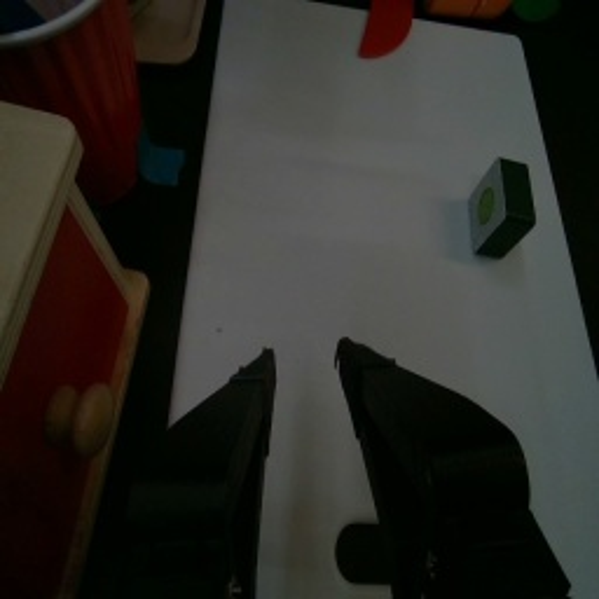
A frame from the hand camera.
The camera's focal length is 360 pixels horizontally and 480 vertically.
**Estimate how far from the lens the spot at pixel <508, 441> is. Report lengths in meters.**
0.074 meters.

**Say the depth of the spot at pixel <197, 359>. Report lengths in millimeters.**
218 millimeters.

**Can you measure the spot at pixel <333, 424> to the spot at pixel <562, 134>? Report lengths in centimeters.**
27.6 centimeters.

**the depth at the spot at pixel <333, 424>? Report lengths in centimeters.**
21.4 centimeters.

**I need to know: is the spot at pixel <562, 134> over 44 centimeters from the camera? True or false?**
False.

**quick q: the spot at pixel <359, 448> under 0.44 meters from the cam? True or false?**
True.

